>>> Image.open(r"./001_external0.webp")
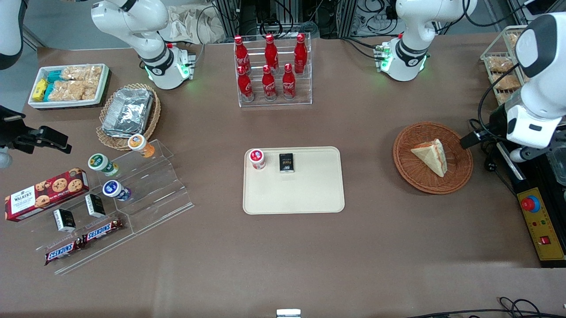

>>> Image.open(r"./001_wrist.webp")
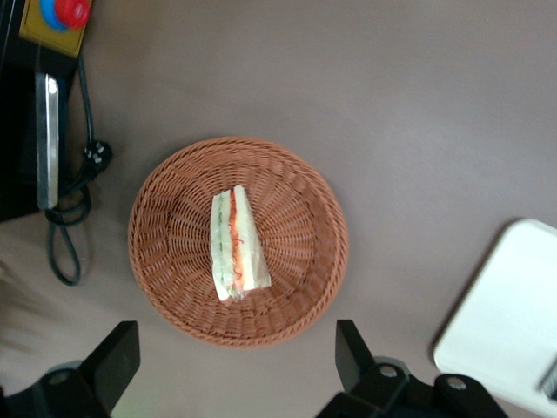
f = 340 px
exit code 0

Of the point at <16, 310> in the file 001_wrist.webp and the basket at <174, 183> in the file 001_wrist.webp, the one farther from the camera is the point at <16, 310> in the file 001_wrist.webp.
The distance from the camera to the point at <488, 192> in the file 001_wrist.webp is 47 cm.
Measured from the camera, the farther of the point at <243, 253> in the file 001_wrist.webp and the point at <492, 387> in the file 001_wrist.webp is the point at <492, 387> in the file 001_wrist.webp.
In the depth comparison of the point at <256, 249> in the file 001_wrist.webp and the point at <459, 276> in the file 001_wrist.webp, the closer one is the point at <256, 249> in the file 001_wrist.webp.
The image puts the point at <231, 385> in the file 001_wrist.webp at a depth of 56 cm.
